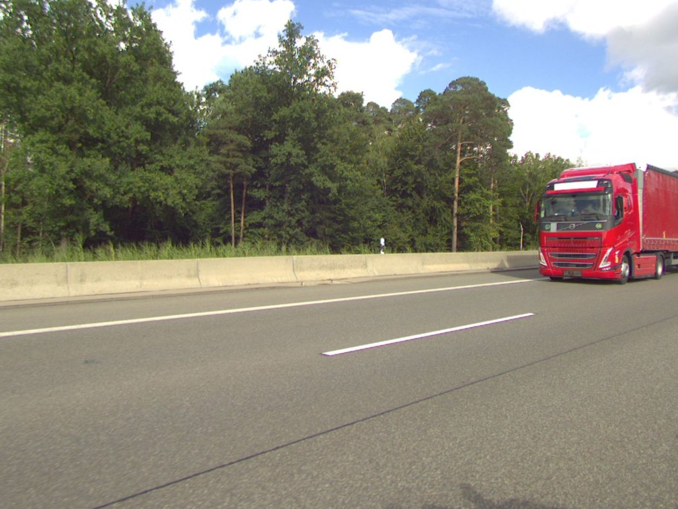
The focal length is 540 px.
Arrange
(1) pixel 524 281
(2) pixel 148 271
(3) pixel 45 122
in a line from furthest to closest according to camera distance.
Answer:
(3) pixel 45 122 > (1) pixel 524 281 > (2) pixel 148 271

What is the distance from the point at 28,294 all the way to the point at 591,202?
18994 millimetres

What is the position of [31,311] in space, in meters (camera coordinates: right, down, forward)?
(-5.78, 1.04, 9.49)

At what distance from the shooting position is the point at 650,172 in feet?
67.0

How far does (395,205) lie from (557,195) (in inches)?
1821

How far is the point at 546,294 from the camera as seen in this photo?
14621 mm

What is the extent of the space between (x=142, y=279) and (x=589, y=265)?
47.4 ft

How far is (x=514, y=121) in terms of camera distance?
260 ft

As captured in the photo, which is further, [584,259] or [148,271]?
[584,259]

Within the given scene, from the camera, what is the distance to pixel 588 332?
8.97 metres

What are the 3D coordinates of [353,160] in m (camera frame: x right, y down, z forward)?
(1.32, -8.86, 52.97)

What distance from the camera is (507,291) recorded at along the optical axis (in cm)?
1512

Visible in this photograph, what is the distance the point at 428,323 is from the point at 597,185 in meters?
12.4

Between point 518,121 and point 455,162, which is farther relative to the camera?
point 518,121

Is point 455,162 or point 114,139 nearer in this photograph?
point 114,139

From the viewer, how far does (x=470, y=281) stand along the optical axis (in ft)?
59.6

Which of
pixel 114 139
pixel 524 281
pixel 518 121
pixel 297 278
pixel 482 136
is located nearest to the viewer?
pixel 297 278

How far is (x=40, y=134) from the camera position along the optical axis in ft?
76.1

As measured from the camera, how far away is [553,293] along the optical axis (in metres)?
14.8

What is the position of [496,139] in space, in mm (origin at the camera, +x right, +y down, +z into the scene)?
(17931, -12802, 64400)

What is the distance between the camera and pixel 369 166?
62.8m

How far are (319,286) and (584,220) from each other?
961 cm

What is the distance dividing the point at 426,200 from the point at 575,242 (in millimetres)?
45045
